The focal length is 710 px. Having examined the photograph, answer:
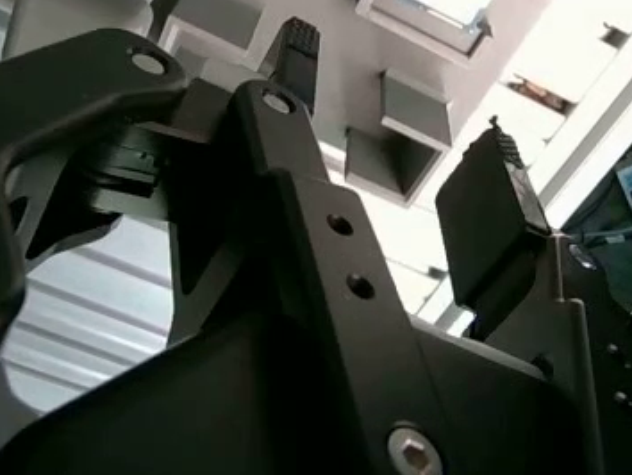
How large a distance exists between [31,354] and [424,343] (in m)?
0.426

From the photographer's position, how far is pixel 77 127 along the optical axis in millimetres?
91

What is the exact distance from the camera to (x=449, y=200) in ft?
0.520

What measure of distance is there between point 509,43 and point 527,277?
20.2cm

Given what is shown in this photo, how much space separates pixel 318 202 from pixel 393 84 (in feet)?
0.757

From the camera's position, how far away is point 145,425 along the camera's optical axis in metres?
0.065

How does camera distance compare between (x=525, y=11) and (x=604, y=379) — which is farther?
(x=525, y=11)

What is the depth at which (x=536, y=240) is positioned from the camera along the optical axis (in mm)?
131

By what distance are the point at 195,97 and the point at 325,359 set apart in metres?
0.062

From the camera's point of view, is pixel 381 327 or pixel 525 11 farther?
pixel 525 11

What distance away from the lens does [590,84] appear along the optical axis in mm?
318

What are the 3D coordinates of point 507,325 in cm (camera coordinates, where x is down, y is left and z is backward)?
(1.5, -3.3, -12.0)

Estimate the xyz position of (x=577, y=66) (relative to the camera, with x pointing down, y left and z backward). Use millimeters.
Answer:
(-78, -120, -313)

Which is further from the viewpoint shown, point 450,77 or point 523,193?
point 450,77

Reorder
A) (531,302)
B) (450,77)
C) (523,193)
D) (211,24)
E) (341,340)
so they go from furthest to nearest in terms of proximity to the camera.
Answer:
1. (450,77)
2. (211,24)
3. (523,193)
4. (531,302)
5. (341,340)

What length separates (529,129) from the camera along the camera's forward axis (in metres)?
0.336

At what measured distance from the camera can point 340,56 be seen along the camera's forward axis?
31.1 centimetres

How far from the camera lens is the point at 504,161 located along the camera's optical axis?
0.147 metres

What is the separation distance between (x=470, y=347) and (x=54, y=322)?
39.5cm

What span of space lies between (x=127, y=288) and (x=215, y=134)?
0.326 meters

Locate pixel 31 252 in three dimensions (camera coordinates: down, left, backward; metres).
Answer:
(0.002, 0.039, -0.100)

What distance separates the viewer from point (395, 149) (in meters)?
0.334

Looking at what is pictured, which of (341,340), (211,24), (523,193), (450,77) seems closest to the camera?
(341,340)
